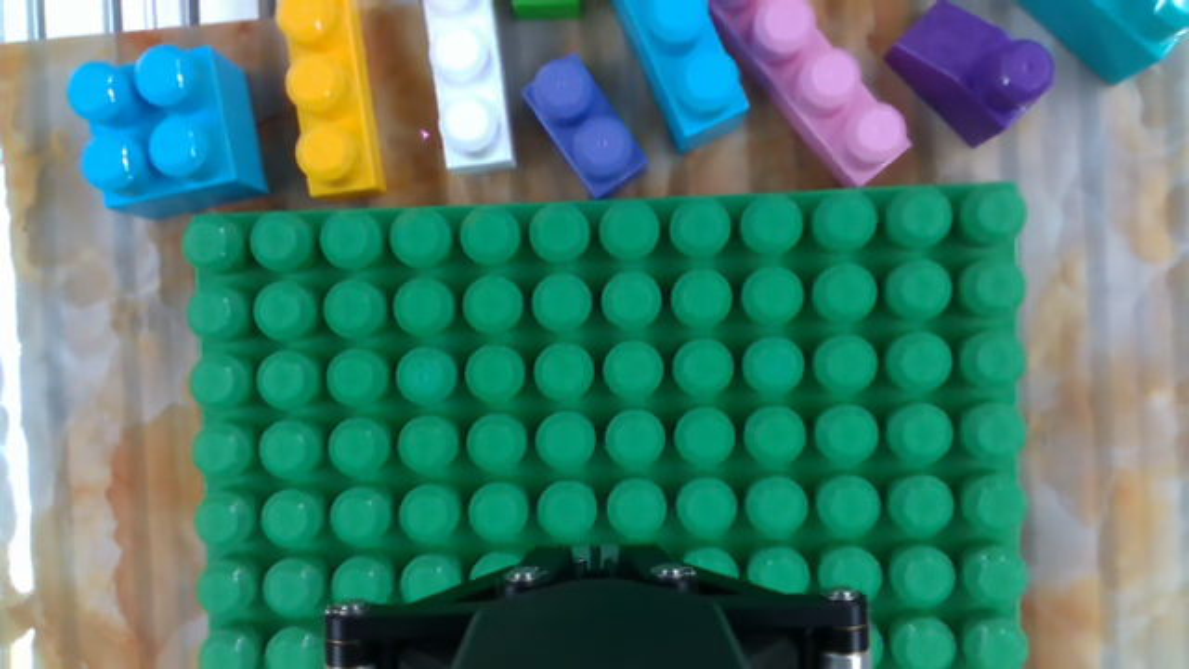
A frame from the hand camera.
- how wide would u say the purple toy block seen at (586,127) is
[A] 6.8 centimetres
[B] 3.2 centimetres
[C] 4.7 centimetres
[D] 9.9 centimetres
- B
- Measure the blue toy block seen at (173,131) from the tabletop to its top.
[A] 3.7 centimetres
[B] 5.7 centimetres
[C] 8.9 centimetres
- B
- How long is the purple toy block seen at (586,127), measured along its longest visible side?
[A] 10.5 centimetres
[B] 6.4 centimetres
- B
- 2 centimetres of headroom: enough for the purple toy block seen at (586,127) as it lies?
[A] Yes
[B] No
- B
